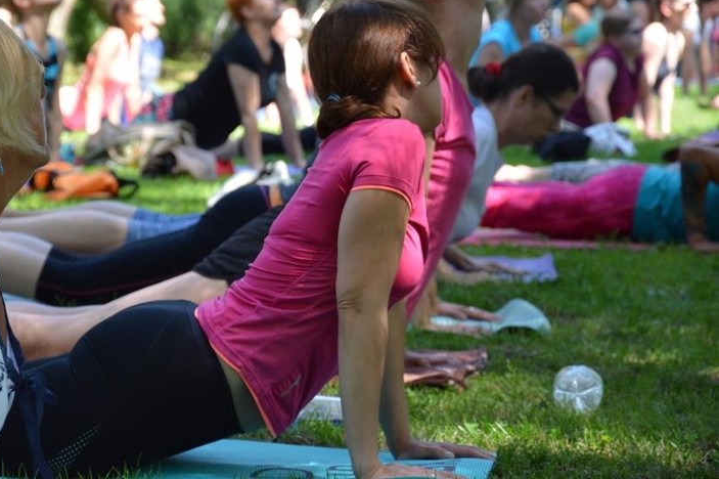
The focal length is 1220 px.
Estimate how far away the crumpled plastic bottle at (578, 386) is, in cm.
394.7
